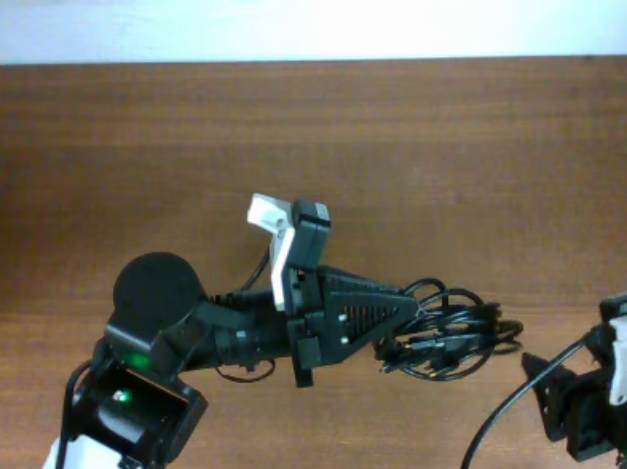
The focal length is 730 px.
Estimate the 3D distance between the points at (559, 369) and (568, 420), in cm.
4.1
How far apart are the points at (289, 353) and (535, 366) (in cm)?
22.3
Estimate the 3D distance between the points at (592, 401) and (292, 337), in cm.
23.6
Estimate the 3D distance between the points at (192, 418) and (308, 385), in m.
0.090
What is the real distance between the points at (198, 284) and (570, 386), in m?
0.301
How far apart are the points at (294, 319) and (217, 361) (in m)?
0.079
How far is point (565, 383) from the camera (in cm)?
56.8
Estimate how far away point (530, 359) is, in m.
0.638
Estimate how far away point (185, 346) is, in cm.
51.0
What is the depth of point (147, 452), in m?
0.501
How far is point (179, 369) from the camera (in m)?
0.556
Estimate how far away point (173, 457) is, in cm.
53.6
